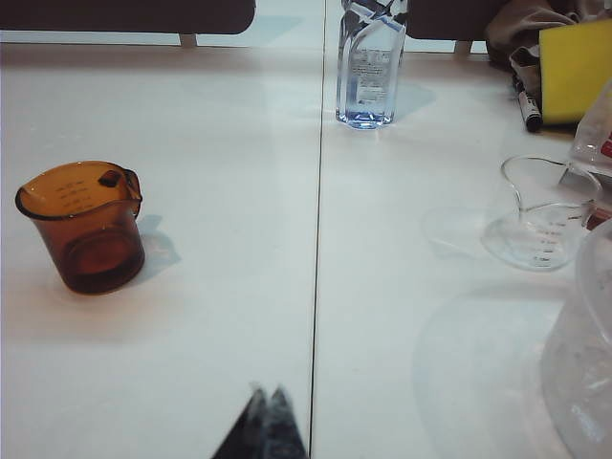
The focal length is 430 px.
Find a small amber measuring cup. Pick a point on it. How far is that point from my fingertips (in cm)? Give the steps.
Where the fingertips would meet: at (270, 397), depth ≈ 9.6 cm
Small amber measuring cup: at (86, 217), depth ≈ 23.1 cm
Forward = object depth - fingertip depth = 23.1 - 9.6 = 13.5 cm
Right of the fingertips ≈ -11.0 cm
Down from the fingertips ≈ -4.3 cm
Distance = √(forward² + right² + down²) = √(13.5² + (-11.0)² + (-4.3)²) = 17.9 cm
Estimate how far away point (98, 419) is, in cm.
20.6
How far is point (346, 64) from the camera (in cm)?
42.4
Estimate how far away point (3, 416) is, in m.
0.205
